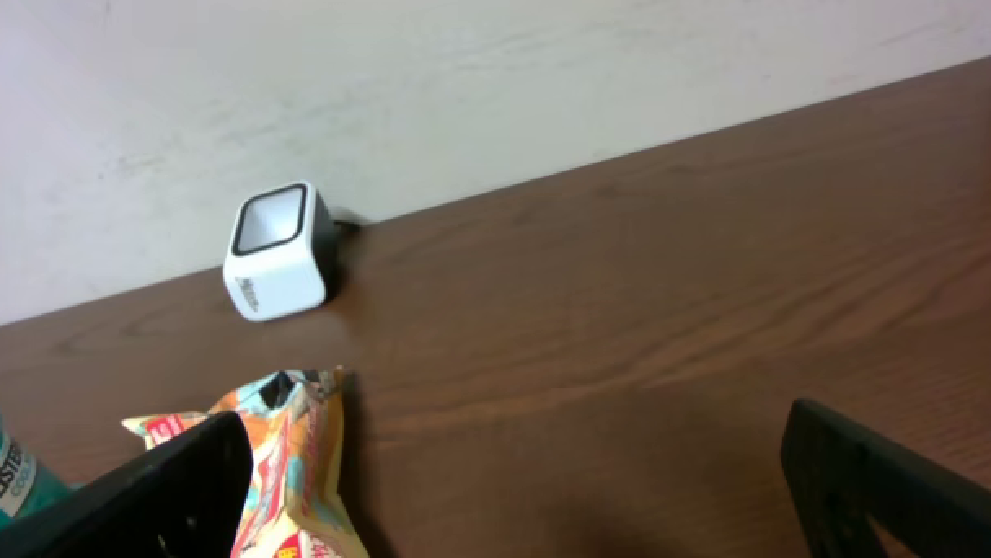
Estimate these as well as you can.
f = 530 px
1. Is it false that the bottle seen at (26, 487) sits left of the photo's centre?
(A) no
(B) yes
(A)
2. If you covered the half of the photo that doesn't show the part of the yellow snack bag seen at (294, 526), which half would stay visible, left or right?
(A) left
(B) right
(A)
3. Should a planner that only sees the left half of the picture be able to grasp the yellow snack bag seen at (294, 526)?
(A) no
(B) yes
(B)
